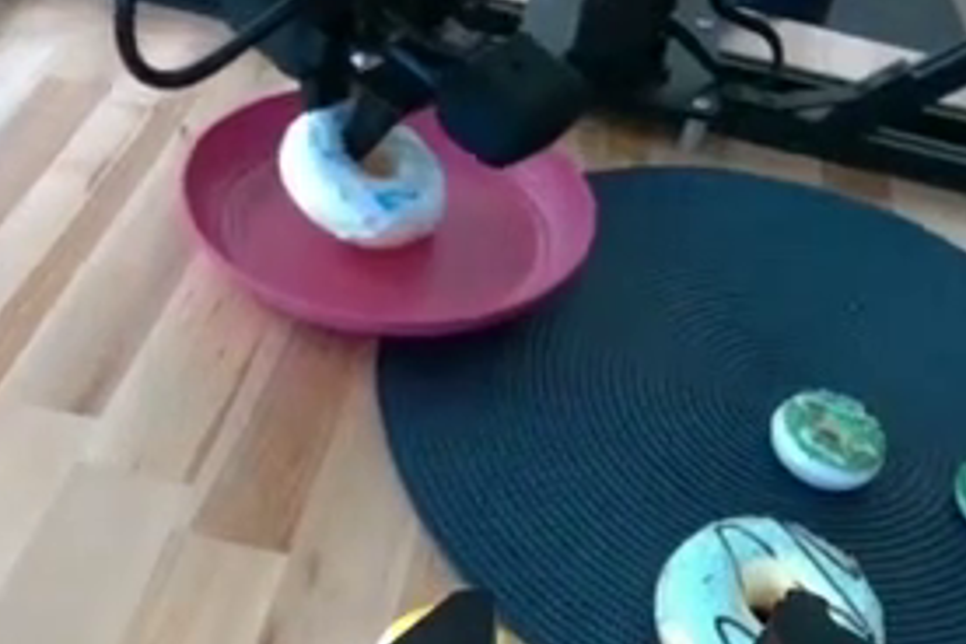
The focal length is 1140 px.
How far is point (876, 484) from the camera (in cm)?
50.0
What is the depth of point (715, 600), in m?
0.403
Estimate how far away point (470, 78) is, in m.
0.462
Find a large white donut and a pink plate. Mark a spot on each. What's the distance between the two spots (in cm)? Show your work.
Large white donut: at (372, 201), depth ≈ 51.3 cm
Pink plate: at (505, 250), depth ≈ 56.7 cm
Offset across the image ≈ 6.0 cm
Depth offset = 56.7 − 51.3 = 5.4 cm
Straight-line distance = √(offset across the image² + depth offset²) = √(6.0² + 5.4²) = 8.1 cm
